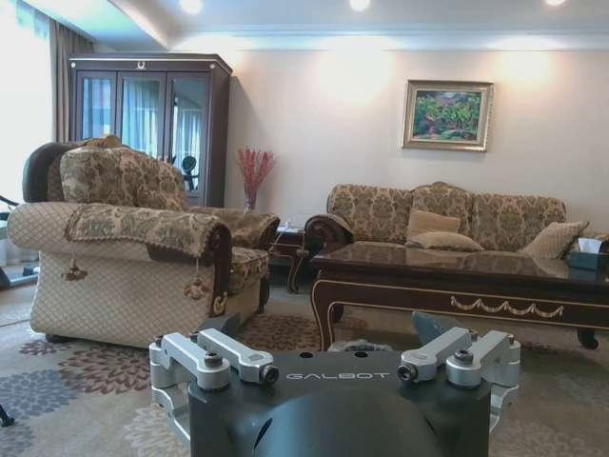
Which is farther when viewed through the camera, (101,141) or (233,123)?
(233,123)

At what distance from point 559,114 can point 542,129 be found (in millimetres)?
185

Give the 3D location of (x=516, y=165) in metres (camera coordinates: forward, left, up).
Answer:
(3.523, -1.995, 0.650)

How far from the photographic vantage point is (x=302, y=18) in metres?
3.607

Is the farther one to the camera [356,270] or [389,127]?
[389,127]

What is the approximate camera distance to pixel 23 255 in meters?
3.388

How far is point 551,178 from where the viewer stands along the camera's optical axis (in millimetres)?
3475

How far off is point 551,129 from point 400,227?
5.571ft

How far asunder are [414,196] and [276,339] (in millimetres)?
2047

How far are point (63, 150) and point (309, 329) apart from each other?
1.582 m

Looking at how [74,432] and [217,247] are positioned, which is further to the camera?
[217,247]

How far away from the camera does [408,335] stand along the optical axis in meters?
2.247

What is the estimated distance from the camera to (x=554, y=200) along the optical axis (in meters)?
3.246

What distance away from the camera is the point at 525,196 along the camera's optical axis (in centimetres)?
331.8

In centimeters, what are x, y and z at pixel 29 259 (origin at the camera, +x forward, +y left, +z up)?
(350.9, 260.3, -24.2)

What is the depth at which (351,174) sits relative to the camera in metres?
3.779

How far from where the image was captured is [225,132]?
3.864 metres

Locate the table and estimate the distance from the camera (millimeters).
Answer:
[457,276], 1595 millimeters
